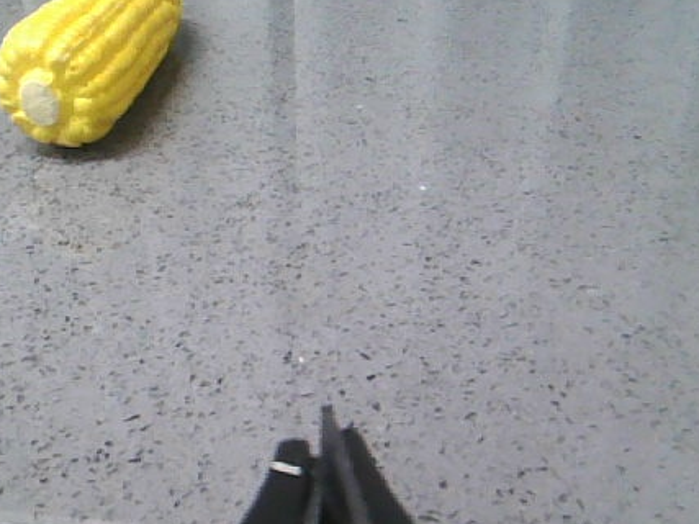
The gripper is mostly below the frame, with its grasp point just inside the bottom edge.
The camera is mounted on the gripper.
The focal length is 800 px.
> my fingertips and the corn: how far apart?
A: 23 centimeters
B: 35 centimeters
A: 23 centimeters
